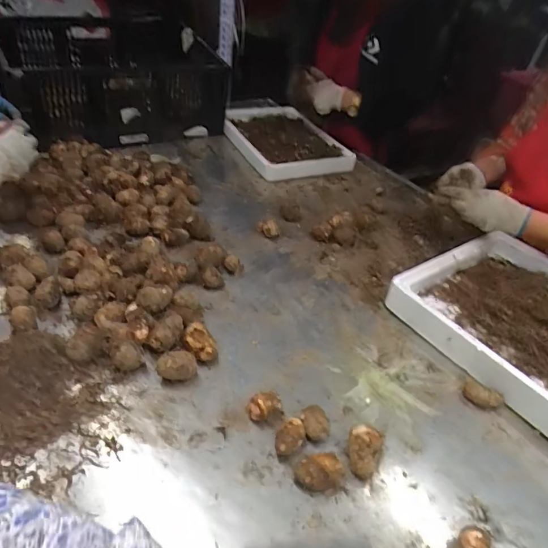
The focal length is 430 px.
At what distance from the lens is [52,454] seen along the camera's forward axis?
0.548 metres

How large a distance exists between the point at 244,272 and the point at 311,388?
0.312 m

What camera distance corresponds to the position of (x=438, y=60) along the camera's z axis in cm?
142.7

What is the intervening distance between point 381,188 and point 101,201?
0.761 m

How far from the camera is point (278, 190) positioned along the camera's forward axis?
4.105 feet

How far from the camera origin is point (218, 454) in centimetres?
56.3

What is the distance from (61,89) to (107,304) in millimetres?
890

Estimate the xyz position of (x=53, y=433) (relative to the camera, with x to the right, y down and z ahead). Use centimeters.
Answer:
(-29.0, 20.9, 56.4)

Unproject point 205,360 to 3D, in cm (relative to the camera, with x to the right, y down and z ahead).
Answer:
(-10.8, 13.6, 67.7)

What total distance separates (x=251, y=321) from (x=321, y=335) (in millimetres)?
129

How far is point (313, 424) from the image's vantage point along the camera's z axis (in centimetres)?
57.6

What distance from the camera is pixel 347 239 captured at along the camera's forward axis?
1.024 m

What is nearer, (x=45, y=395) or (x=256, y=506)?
(x=256, y=506)

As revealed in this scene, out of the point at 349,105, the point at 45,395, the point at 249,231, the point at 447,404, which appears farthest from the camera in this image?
the point at 349,105

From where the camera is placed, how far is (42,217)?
94.7cm

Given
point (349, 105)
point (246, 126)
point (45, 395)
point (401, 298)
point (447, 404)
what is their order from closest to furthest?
point (45, 395) → point (447, 404) → point (401, 298) → point (349, 105) → point (246, 126)

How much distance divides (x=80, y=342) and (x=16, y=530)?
0.388m

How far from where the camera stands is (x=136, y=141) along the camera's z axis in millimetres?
1383

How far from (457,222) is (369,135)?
577 mm

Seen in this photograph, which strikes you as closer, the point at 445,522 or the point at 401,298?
the point at 445,522

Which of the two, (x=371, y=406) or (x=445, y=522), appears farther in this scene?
(x=371, y=406)

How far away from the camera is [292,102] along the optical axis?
1525mm

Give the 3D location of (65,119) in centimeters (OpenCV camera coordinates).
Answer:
(-64.5, -47.8, 133.1)
